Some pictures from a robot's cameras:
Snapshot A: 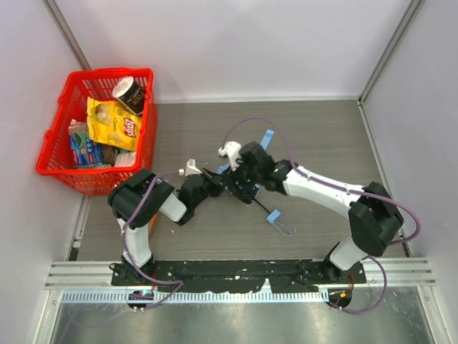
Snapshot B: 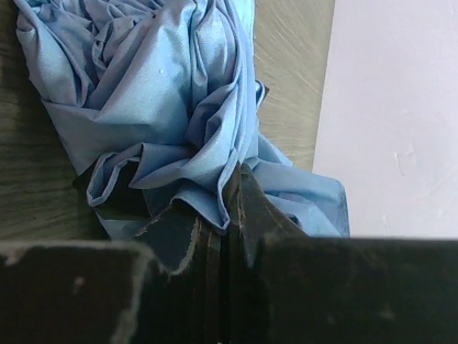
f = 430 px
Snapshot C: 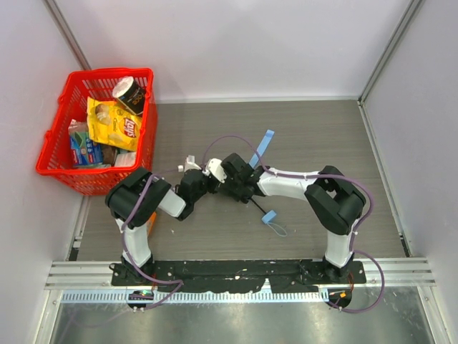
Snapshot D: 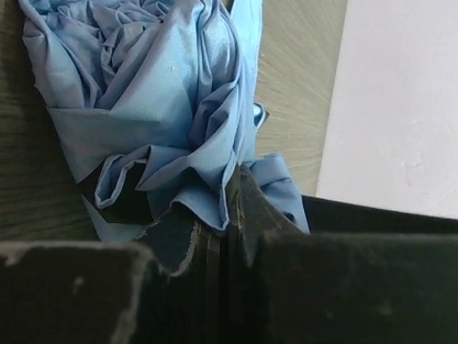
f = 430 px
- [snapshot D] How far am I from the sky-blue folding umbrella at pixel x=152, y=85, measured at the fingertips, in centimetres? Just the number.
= 5.0
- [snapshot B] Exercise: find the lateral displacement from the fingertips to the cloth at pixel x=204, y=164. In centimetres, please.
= left by 0.3
